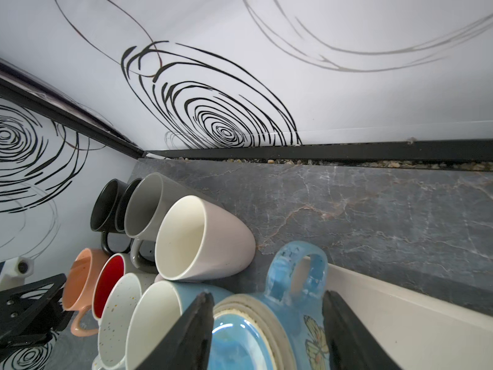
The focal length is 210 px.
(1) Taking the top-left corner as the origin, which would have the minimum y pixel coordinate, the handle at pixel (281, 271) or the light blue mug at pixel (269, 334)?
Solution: the handle
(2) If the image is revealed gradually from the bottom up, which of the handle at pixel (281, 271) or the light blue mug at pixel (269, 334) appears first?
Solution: the light blue mug
